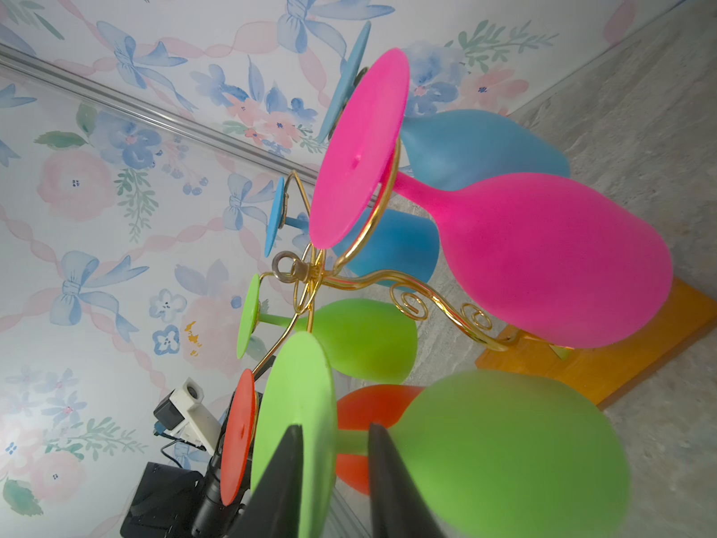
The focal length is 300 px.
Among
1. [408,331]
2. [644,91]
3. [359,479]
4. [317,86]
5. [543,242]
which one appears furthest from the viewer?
[317,86]

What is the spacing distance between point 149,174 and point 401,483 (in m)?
0.829

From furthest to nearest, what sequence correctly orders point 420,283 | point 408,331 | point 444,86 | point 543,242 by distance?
point 444,86 > point 408,331 > point 420,283 > point 543,242

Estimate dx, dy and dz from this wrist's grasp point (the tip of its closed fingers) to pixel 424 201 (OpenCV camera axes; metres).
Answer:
(0.039, -0.081, 0.053)

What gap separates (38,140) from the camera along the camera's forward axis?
0.583 meters

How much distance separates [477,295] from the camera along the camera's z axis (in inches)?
6.68

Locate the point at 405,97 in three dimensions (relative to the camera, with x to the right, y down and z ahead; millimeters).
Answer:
(15, -54, 103)

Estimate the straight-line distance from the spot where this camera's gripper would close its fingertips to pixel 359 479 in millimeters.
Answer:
151

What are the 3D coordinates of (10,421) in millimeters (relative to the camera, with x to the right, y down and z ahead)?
(-650, 266, 506)

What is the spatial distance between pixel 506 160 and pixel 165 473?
469 mm

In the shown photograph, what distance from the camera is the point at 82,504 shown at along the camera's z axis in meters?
0.550

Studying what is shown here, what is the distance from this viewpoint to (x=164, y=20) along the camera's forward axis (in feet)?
1.557

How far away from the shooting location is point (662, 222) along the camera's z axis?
1.042ft

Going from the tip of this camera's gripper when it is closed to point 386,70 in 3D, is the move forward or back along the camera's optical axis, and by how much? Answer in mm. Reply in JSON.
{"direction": "forward", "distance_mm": 26}

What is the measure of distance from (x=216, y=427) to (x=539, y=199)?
0.417 metres

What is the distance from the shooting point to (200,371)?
2.189ft

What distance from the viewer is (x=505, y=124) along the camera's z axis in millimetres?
227

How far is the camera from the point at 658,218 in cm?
32.1

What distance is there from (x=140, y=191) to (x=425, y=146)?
2.333 ft

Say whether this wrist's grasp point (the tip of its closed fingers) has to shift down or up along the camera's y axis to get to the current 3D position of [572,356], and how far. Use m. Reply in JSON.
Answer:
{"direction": "down", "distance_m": 0.036}

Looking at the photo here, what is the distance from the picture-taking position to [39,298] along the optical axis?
543 mm

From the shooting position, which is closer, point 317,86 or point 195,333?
point 317,86

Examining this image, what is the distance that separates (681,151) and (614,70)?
0.460 feet

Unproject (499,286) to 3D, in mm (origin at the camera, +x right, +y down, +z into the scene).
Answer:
(70, 8, 158)

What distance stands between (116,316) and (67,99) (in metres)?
0.470

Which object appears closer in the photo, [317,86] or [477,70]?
[477,70]
